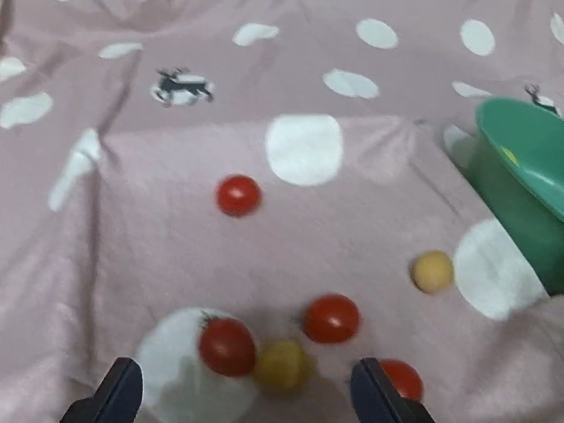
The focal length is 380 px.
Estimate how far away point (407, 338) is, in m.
0.202
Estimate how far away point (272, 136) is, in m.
0.287
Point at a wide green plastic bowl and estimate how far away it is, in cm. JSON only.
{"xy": [560, 195], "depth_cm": 29.0}
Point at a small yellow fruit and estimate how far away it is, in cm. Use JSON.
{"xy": [431, 269], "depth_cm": 21.3}
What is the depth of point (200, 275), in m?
0.229
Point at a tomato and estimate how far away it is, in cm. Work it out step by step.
Pixel: (333, 320)
Endpoints: (303, 318), (360, 318)
Span in the image = 360 − 303 = 57 px
Real span ≈ 3.1 cm
Depth = focal length × real span / span in the image = 380 × 3.1 / 57 = 20.7 cm
